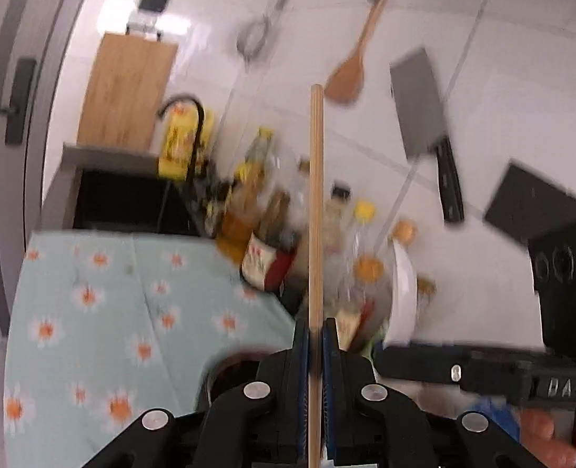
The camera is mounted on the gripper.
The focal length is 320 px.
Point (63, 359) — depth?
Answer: Approx. 12.4 inches.
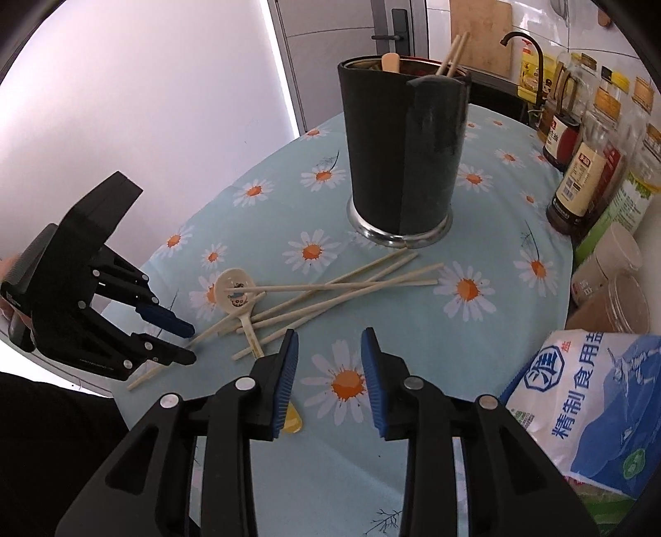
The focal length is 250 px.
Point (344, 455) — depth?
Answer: Approx. 5.8 inches.
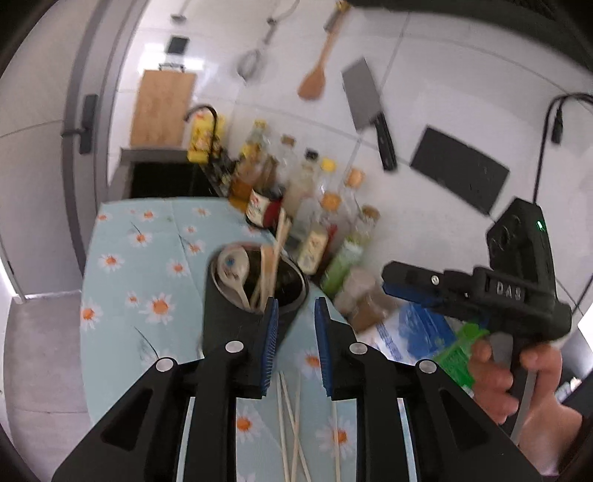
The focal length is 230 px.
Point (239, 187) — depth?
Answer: Approx. 25.9 inches.
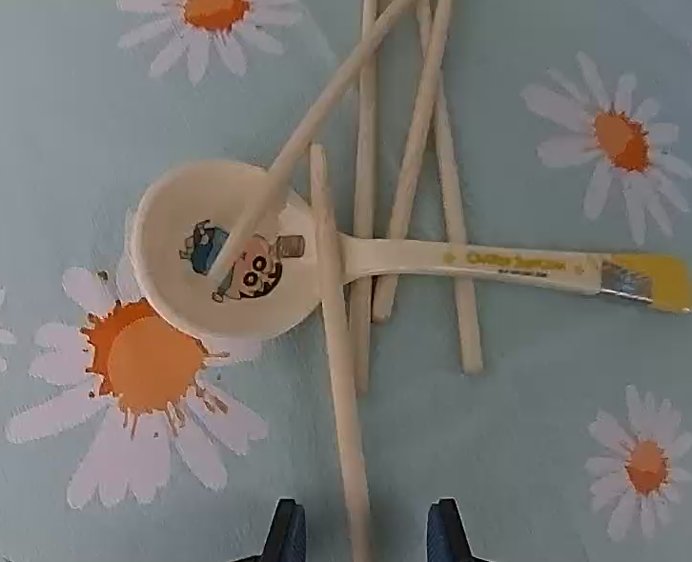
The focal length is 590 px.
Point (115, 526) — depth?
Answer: Approx. 4.5 inches.
